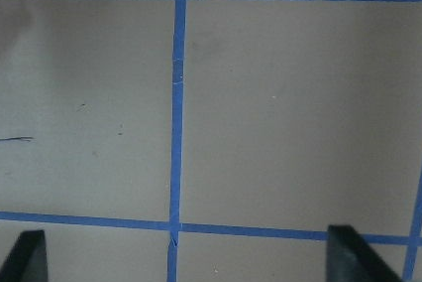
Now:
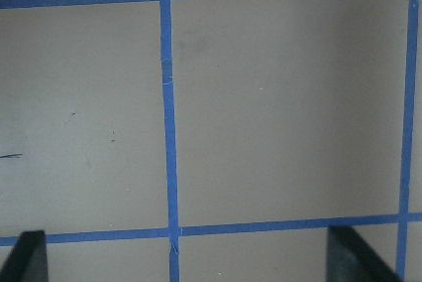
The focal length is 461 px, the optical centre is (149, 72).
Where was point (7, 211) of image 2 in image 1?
[17, 188]
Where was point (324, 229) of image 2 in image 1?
[328, 243]
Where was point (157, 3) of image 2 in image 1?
[172, 1]
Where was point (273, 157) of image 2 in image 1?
[281, 166]
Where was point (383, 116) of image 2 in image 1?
[404, 137]
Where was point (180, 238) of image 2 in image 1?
[180, 234]
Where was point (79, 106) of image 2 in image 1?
[89, 98]
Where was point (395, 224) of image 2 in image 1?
[404, 246]
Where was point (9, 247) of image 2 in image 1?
[18, 222]
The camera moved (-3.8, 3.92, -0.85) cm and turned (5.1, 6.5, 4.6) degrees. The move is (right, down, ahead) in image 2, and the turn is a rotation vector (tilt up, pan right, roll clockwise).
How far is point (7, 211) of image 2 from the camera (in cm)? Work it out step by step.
Same point in image 1: (17, 188)
Lens distortion: small
Without the rotation = (17, 188) rotated by (-5.1, -6.5, -4.6) degrees = (-34, 252)
Disparity in x = -34 - 7 = -41 px
Pixels from centre = -34 - 149 = -183 px
Depth = (focal length · move right - pixels from centre · move ahead) / disparity = (461 · (-3.8) - (-183) · (-0.85)) / (-41) = (-1751.8 - 155.55) / (-41) = -1907.35 / (-41) = 46.5 cm
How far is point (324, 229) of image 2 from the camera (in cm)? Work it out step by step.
Same point in image 1: (328, 243)
Lens distortion: small
Without the rotation = (328, 243) rotated by (-5.1, -6.5, -4.6) degrees = (290, 271)
Disparity in y = 271 - 229 = 42 px
Pixels from centre = 271 - 72 = 199 px
Depth = (focal length · move down - pixels from centre · move ahead) / disparity = (461 · 3.92 - 199 · (-0.85)) / 42 = (1807.12 - (-169.15)) / 42 = 1976.27 / 42 = 47.1 cm
